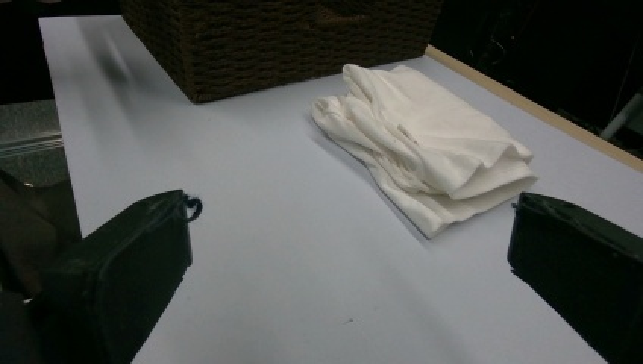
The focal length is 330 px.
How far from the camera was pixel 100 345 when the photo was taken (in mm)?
54

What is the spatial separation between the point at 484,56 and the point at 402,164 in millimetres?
1902

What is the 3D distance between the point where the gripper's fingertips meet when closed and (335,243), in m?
0.13

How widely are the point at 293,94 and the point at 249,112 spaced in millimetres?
65

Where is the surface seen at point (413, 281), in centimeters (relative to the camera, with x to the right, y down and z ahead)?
(6.3, 6.8, 22.3)

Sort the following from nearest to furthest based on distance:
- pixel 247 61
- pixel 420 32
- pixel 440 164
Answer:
pixel 440 164
pixel 247 61
pixel 420 32

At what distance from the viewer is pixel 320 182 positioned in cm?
28.1

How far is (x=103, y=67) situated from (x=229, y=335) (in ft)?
1.12

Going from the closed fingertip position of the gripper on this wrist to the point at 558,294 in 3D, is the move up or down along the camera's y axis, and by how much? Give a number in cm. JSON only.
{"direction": "down", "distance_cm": 1.8}

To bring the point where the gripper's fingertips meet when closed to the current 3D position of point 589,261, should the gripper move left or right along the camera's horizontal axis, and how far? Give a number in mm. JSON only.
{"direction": "right", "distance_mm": 43}

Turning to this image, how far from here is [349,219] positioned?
256 mm

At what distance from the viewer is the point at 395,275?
22.5cm

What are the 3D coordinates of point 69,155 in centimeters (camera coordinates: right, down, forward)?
(-20.2, -2.1, 26.3)

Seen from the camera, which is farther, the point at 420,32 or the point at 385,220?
the point at 420,32

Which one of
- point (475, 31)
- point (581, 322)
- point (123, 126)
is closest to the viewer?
point (581, 322)

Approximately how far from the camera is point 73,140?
0.28 metres

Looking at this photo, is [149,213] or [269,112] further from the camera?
[269,112]

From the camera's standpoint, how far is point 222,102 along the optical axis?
0.35 m

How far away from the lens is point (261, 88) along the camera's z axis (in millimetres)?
374

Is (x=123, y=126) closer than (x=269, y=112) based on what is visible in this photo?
Yes

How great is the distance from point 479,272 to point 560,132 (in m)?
0.28

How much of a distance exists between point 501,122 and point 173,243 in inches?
16.72

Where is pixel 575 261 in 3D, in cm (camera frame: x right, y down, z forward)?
(5.2, 1.6, 6.6)

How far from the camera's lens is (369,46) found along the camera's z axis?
0.44 metres

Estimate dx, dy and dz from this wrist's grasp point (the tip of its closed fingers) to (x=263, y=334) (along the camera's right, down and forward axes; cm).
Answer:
(-4.1, 7.9, 7.2)

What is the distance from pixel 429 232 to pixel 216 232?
155 millimetres

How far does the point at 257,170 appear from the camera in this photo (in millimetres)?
281
